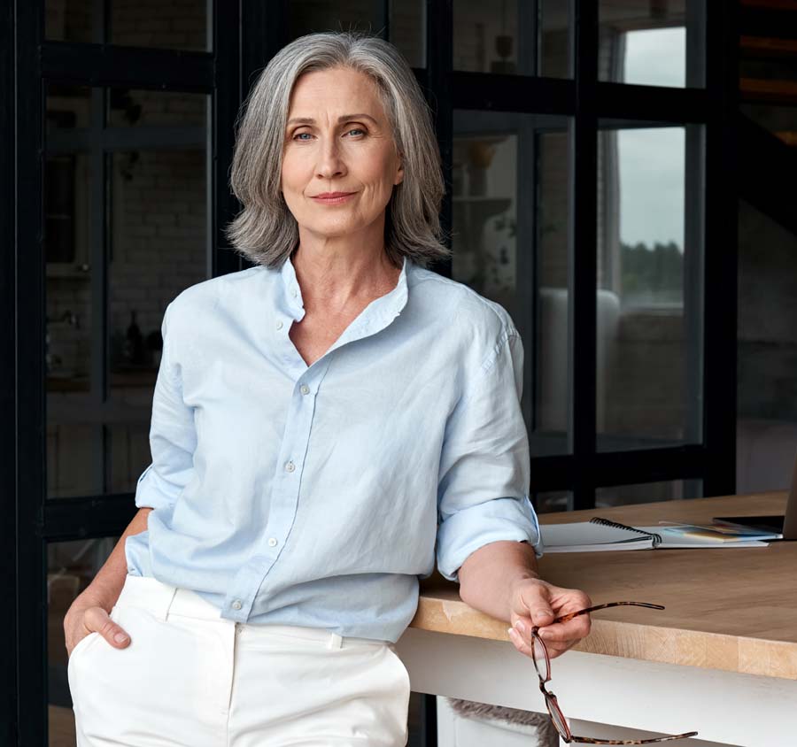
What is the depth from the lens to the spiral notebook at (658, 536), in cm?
413.0
